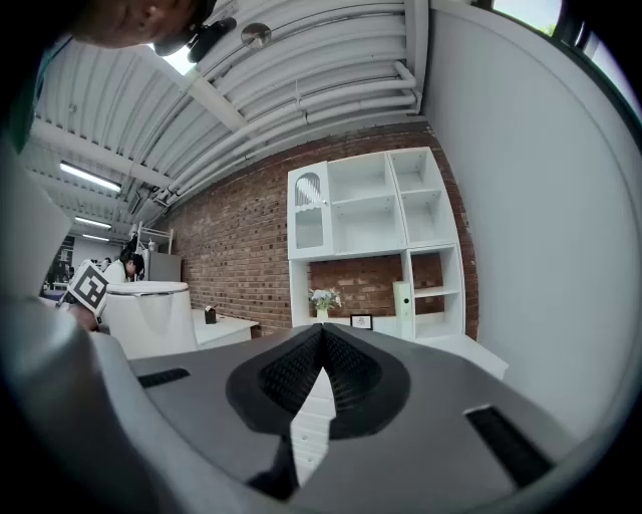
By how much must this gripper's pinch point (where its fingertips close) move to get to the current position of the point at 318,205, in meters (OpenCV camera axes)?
(-0.022, -0.349, 0.832)

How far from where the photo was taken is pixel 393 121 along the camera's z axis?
1.210 meters

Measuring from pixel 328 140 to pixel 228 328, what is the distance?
6.785ft

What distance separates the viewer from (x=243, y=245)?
1.531 meters

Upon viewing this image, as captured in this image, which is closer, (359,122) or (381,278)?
(381,278)

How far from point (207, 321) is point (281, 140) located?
1.968 m

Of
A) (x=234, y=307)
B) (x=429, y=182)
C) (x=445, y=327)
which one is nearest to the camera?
(x=445, y=327)

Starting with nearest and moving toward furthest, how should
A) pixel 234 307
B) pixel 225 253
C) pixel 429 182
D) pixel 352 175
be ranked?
1. pixel 429 182
2. pixel 352 175
3. pixel 234 307
4. pixel 225 253

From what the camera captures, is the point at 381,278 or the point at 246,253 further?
the point at 246,253

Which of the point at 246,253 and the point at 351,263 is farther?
the point at 246,253

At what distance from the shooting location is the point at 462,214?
36.97 inches

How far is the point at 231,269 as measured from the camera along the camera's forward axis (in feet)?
5.071

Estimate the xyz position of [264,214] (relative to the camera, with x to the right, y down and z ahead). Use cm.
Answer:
(-60.9, -39.0, 149.4)

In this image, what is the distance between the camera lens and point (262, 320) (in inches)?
52.59

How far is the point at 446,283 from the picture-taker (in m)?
0.787

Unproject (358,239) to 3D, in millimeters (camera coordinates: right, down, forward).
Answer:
(262, -92, 1094)

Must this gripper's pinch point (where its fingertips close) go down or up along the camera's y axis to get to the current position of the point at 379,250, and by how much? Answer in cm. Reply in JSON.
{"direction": "up", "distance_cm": 6.1}

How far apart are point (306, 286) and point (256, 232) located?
815 millimetres

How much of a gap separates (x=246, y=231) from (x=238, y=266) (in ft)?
1.287

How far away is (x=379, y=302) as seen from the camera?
1056 mm

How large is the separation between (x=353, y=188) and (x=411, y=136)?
2.863 ft

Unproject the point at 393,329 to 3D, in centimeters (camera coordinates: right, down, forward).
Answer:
(49.0, 54.0, 92.9)

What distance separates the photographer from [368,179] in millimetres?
1115

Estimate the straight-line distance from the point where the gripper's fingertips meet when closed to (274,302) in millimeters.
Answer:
1356

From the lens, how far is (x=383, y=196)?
2.760 feet

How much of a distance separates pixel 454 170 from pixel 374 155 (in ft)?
2.556

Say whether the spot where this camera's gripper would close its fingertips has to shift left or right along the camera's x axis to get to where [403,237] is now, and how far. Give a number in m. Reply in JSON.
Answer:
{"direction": "right", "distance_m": 0.451}
